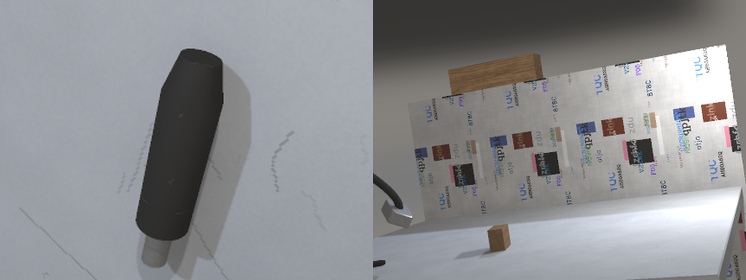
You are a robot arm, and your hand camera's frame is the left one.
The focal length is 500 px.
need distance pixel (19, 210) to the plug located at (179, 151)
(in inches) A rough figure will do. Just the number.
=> 2
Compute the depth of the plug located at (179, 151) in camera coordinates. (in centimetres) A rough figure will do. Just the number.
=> 9
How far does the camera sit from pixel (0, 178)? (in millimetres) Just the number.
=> 122
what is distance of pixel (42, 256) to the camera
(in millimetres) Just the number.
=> 128
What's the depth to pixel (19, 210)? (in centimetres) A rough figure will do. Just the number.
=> 12
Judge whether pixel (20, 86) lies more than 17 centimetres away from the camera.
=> No
